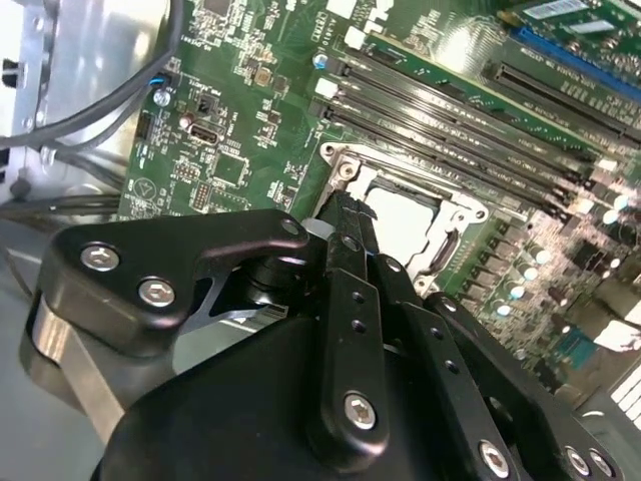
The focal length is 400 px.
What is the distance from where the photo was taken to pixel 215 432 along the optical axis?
0.056 m

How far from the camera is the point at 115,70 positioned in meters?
0.205

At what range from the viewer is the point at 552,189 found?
0.217 metres

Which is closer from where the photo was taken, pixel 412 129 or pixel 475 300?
pixel 412 129

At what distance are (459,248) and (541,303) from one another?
7.2cm

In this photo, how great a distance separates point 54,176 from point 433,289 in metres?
0.237

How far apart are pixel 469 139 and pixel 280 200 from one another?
10.5 centimetres

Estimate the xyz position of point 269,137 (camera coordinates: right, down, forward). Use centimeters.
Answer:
(-2.5, -5.2, 20.7)

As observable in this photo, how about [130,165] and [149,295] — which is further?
[130,165]

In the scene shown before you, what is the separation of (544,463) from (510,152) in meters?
0.169

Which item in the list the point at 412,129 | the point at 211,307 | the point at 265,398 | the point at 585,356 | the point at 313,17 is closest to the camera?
the point at 265,398

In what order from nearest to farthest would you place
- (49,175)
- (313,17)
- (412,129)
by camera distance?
(313,17) < (412,129) < (49,175)

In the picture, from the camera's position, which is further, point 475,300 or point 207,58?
point 475,300

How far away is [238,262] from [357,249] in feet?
0.134

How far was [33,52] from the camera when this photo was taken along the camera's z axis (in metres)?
0.122

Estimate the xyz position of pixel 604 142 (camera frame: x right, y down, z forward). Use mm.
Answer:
(151, -51, 208)

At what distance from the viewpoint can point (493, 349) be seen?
0.346 ft

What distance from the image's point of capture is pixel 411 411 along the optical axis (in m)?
0.076

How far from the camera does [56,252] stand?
0.066 m

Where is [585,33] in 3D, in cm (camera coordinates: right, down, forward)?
(10.2, -7.9, 15.1)

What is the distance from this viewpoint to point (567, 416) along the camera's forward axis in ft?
0.293

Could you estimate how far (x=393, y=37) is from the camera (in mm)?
188

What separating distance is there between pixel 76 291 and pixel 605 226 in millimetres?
266
